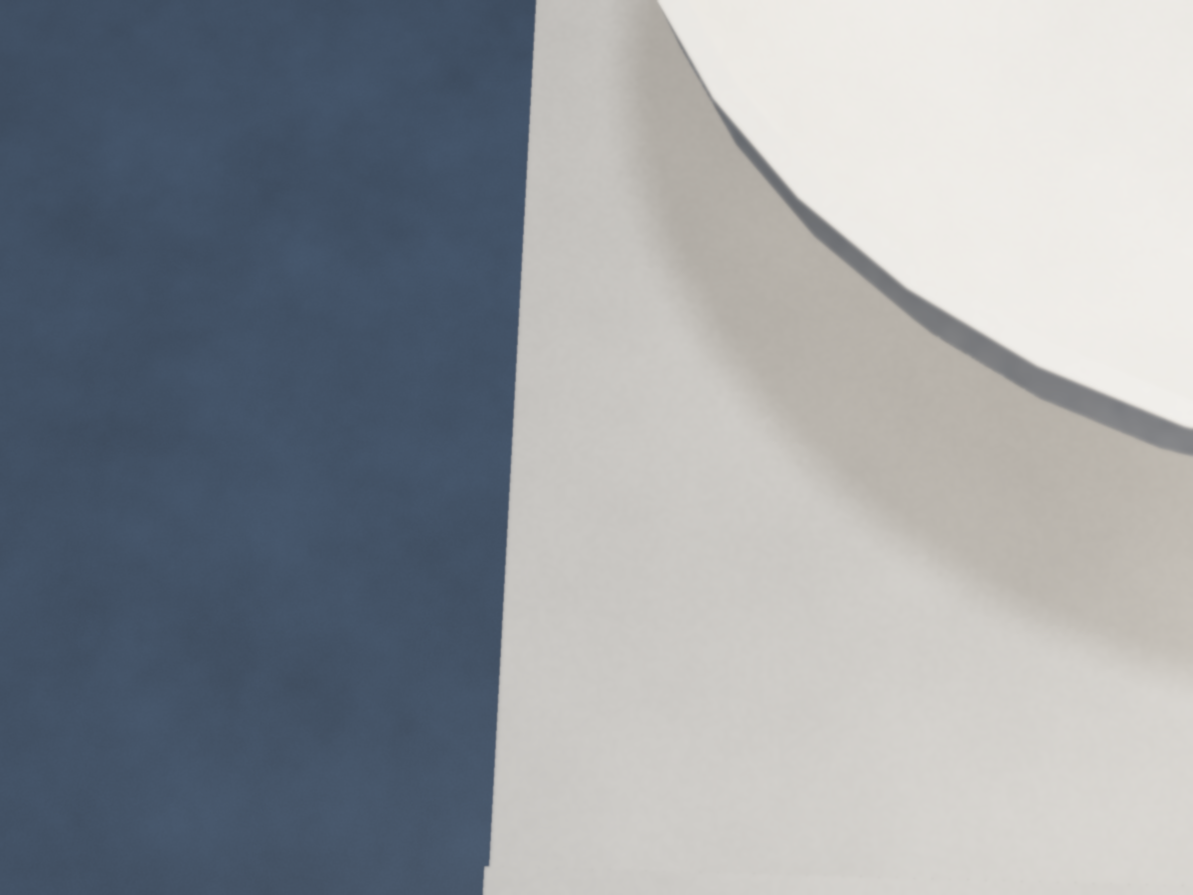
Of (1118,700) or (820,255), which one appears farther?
(820,255)

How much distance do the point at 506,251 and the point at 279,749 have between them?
249 millimetres

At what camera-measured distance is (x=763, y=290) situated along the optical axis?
26.5 centimetres

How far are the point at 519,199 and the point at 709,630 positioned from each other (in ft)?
2.387

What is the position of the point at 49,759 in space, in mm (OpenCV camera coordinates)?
(-215, 122, 831)

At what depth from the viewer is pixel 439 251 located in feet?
3.096

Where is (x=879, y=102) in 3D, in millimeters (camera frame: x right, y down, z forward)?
(36, -43, 267)

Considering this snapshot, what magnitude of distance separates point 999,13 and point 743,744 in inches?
4.23

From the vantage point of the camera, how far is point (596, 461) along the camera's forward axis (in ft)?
0.832

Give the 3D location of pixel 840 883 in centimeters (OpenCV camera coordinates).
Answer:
(2.6, 4.7, 22.9)

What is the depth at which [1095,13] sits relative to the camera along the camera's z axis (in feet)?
0.921

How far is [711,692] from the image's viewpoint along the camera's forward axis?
24.0 centimetres

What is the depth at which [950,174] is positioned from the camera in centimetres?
26.6

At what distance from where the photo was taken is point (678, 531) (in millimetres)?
249

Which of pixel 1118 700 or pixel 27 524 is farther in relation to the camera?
pixel 27 524

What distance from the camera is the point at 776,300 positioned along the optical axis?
26.4cm

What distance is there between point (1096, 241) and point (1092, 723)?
0.062m

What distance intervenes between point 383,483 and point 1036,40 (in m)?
0.631

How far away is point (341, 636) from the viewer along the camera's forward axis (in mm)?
856

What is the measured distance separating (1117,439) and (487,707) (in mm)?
605

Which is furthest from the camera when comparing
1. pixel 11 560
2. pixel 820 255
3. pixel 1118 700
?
pixel 11 560

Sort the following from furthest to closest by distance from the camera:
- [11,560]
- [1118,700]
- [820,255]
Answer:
[11,560] > [820,255] > [1118,700]
